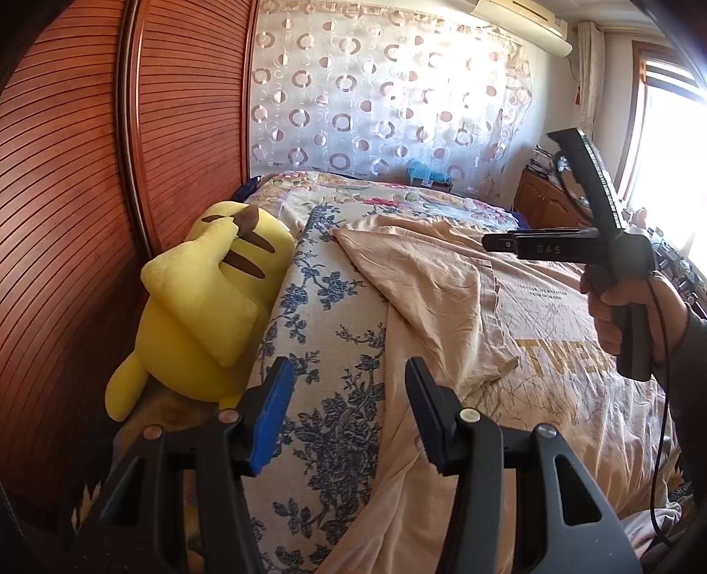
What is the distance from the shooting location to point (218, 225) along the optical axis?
384mm

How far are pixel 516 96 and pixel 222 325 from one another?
2.439 metres

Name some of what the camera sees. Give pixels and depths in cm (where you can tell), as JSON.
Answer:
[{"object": "yellow plush toy", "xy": [208, 305], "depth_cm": 30.7}, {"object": "blue-flowered quilt", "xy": [327, 336], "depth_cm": 20.7}, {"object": "patterned curtain", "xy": [376, 102], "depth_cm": 159.8}, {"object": "slatted wooden wardrobe doors", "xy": [80, 177]}, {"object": "wooden cabinet", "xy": [548, 203], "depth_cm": 157.3}]

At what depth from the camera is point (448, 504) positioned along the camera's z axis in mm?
111

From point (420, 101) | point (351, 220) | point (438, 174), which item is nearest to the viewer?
point (351, 220)

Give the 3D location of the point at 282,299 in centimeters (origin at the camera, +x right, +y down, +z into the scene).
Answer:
(-5.8, 0.5, 22.9)

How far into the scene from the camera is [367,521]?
0.321 feet

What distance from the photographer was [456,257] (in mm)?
309

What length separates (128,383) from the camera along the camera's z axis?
29.2cm

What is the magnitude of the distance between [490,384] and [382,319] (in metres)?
0.106

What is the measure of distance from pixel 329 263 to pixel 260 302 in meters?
0.174

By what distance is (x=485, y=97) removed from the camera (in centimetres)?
146.8

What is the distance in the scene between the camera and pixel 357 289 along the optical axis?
0.834 ft

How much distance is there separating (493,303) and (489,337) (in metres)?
0.057

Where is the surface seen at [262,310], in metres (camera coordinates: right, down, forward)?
(-0.127, 0.024, 0.378)

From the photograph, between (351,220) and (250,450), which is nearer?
(250,450)

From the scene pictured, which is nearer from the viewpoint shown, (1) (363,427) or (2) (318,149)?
(1) (363,427)

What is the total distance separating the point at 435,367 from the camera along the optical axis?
7.18 inches
